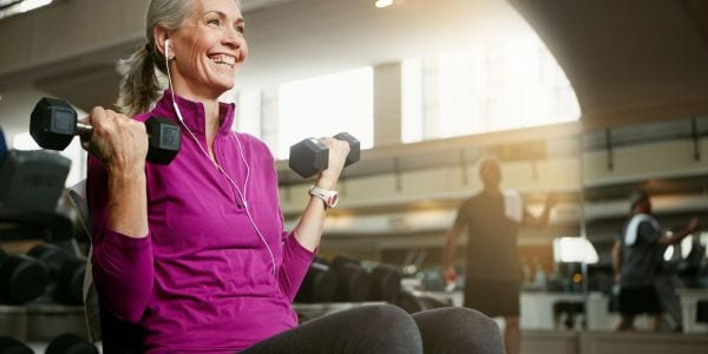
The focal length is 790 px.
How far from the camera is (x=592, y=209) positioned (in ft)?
15.9

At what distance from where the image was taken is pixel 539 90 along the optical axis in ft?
16.7

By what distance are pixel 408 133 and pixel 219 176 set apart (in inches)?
174

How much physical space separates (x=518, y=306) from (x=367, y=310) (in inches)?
122

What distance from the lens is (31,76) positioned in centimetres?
233

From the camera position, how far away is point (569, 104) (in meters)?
4.93

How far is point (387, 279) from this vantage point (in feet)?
11.8

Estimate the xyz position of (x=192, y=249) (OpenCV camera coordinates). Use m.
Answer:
(-0.21, 0.09, 1.01)

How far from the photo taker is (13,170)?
262cm

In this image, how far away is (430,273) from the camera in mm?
5973

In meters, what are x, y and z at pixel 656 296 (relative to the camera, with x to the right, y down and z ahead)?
(1.70, 0.67, 4.43)

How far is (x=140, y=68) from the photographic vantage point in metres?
1.21

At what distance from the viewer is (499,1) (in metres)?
3.96

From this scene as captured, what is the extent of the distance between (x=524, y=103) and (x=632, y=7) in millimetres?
1732

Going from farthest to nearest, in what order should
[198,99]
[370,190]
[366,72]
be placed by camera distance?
[370,190]
[366,72]
[198,99]

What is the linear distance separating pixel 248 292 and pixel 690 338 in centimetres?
388

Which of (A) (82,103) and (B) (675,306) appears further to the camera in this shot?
(B) (675,306)

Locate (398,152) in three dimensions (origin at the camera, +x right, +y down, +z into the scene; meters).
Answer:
(0.32, -0.17, 5.58)

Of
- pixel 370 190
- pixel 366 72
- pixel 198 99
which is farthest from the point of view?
pixel 370 190

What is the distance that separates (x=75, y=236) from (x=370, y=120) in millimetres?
2053

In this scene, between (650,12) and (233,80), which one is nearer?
(233,80)

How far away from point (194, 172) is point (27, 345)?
1515mm
